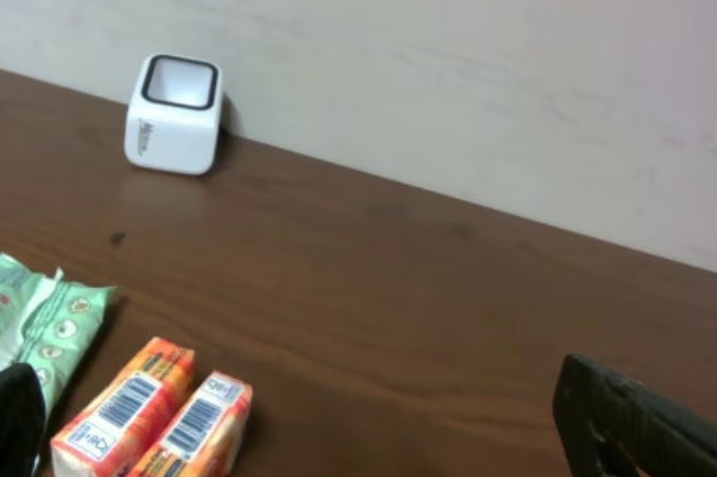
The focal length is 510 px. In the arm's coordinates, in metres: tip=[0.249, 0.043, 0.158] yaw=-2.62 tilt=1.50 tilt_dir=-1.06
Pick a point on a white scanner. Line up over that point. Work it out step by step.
White scanner: pixel (174, 113)
Spot straight below the gripper: below the image
Offset right in the image ~ -0.101 m
Offset up in the image ~ 0.410 m
Image right, in the arm's axes = (cos(yaw), sin(yaw)) = (cos(-2.62), sin(-2.62)) = (-0.867, -0.498)
Image up, in the arm's axes = (-sin(yaw), cos(yaw)) = (0.498, -0.867)
Move = offset right * image right + offset up * image up = -0.101 * (-0.867, -0.498) + 0.410 * (0.498, -0.867) = (0.292, -0.305) m
New position = tip + move = (0.249, 0.043) + (0.292, -0.305) = (0.541, -0.262) m
Distance to move = sqrt(0.292**2 + (-0.305)**2) = 0.422 m
Lined up before the move (within 0.02 m)? 0.422 >= 0.02, so no
